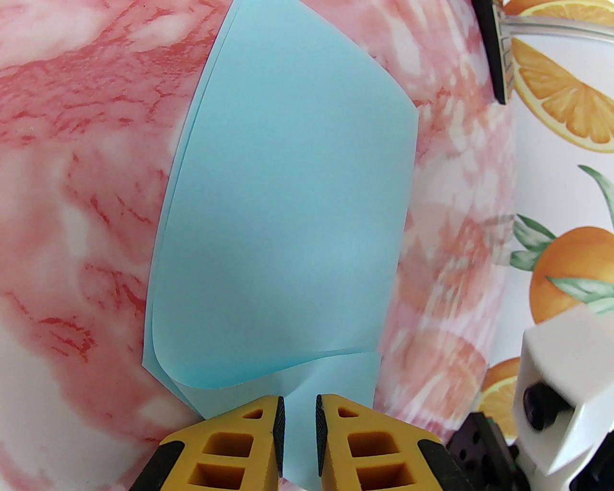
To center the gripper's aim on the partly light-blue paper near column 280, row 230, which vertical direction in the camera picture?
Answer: up
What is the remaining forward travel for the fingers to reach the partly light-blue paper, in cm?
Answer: 1.7 cm
